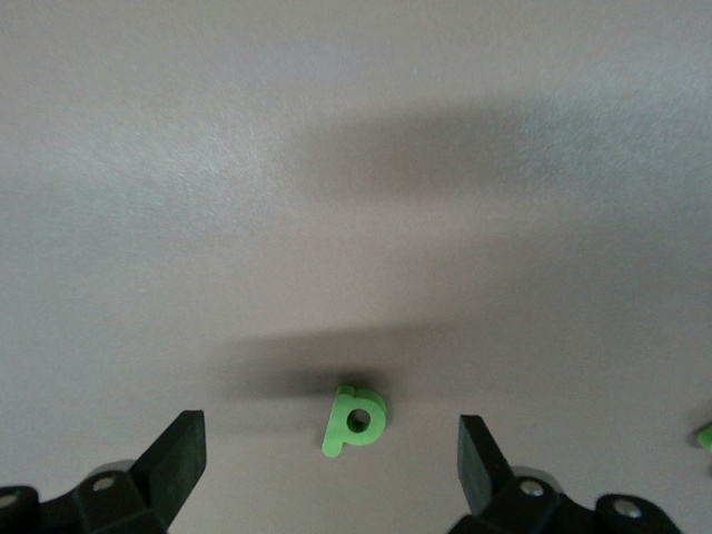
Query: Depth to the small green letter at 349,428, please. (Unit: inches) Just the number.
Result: 7.5
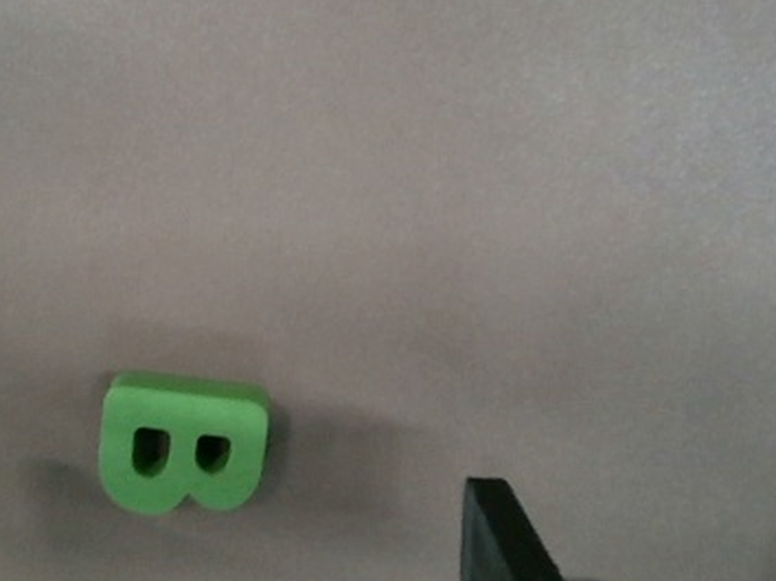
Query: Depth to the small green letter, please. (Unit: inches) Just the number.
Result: 6.0
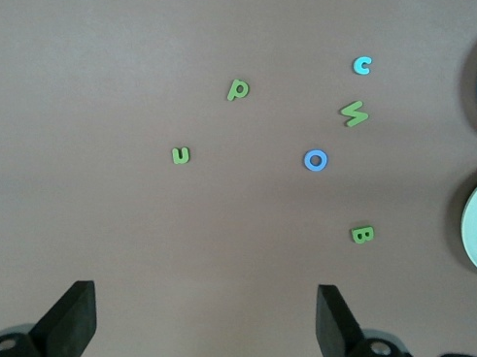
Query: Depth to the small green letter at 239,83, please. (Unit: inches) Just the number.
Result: 21.7
